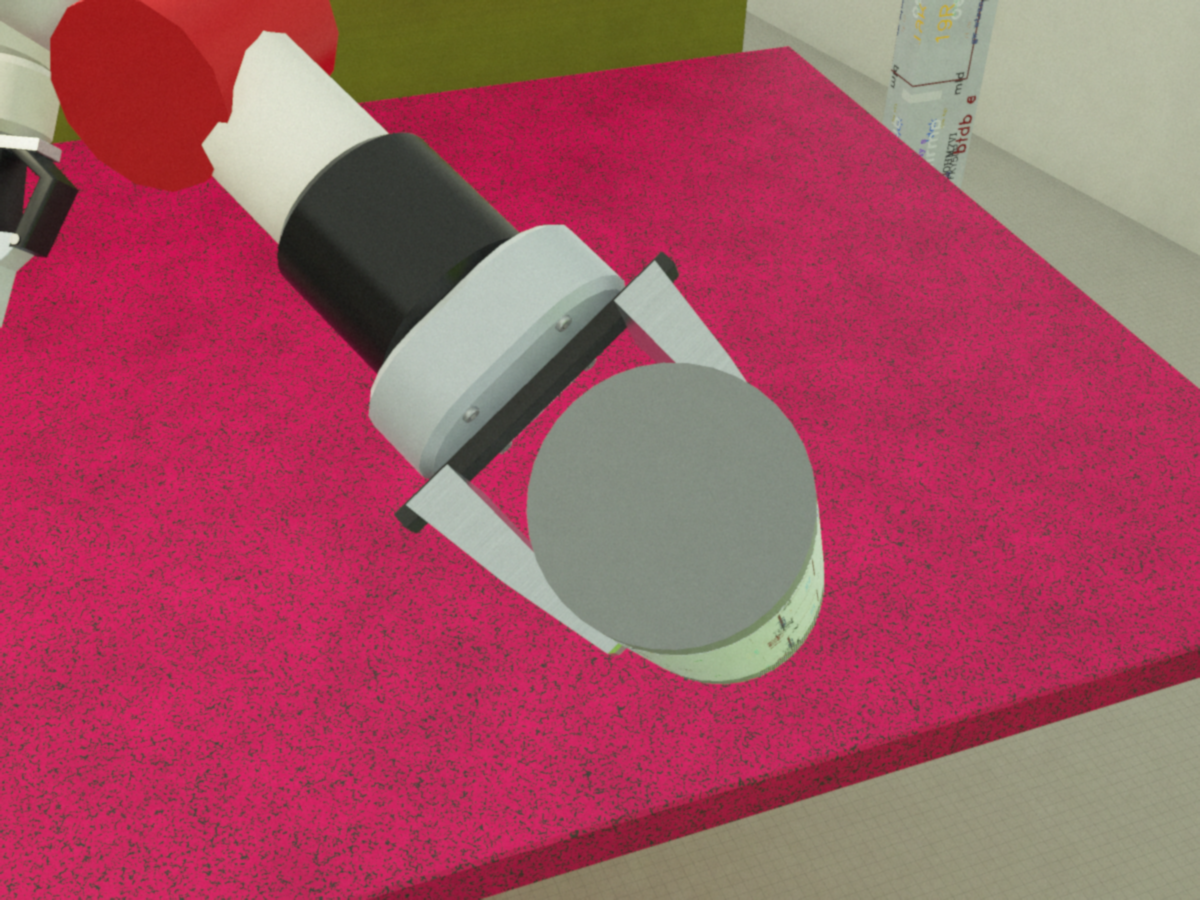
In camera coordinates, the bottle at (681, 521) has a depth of 30.2 cm.
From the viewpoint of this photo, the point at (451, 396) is 38.6 cm away.
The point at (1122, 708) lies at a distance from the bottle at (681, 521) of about 184.7 cm.
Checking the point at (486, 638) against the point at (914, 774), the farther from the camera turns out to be the point at (914, 774).
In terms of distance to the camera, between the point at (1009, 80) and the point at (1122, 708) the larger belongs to the point at (1009, 80).
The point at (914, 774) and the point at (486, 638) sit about 121.5 cm from each other.
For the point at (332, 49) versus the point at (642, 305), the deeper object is the point at (332, 49).
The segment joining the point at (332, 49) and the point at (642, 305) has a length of 14.9 cm.
